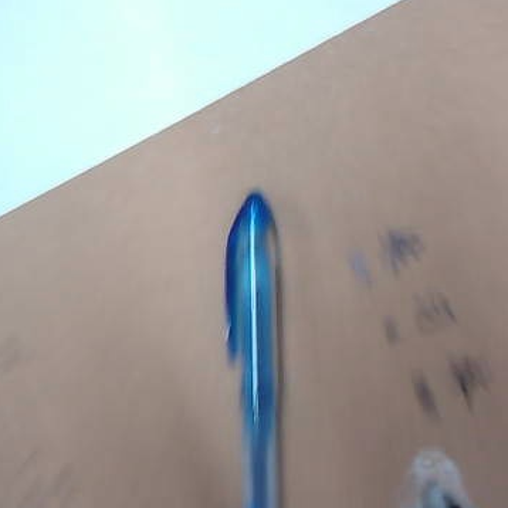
> Would you say my fingertips are to the left of the notebook cover at 91,332? Write 1 for yes and 0 for no.
0
> What direction should the gripper shift laterally to get farther from the pen at 253,373?
left
